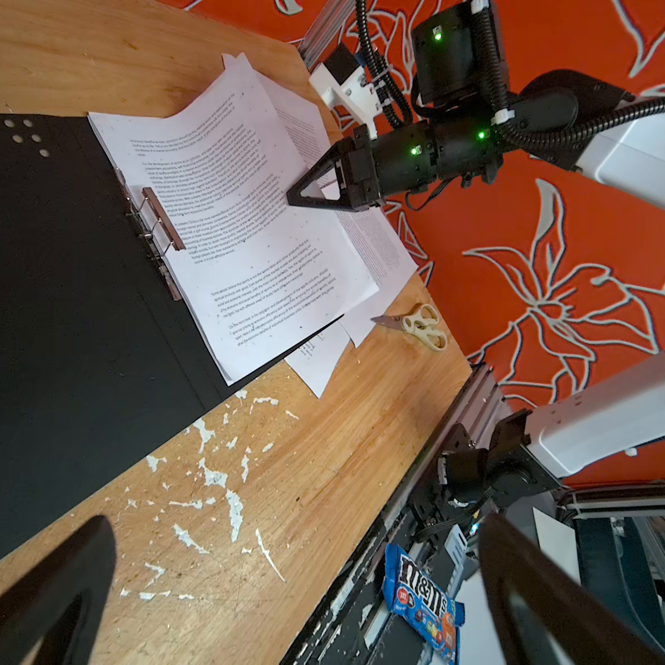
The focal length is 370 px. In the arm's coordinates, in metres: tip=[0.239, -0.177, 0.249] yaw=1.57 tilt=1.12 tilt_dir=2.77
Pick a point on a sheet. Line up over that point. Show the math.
Sheet: at (269, 269)
Going straight down, the gripper lands at: (84, 548)
Gap right in the image ≈ 0.142 m
Gap up in the image ≈ 0.285 m
Image right, in the arm's axes = (cos(yaw), sin(yaw)) = (cos(1.57), sin(1.57)) = (0.001, 1.000)
Image up, in the arm's axes = (-sin(yaw), cos(yaw)) = (-1.000, 0.001)
Move = gap right * image right + gap up * image up = 0.142 * (0.001, 1.000) + 0.285 * (-1.000, 0.001) = (-0.285, 0.142) m
New position = tip + move = (0.239, -0.177) + (-0.285, 0.142) = (-0.046, -0.035) m
Distance to move = sqrt((-0.285)^2 + 0.142^2) = 0.318 m
Already lined up (within 0.02 m)? 0.318 >= 0.02, so no
